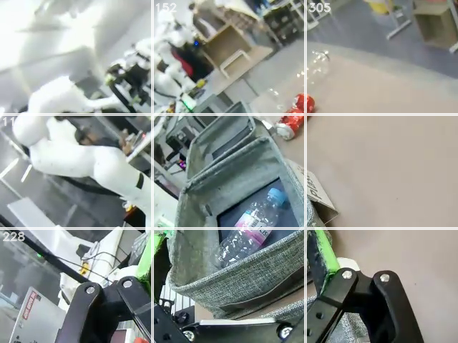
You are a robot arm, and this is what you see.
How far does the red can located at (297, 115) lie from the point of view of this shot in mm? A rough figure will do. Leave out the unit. 595
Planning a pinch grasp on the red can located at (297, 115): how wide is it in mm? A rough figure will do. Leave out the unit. 50
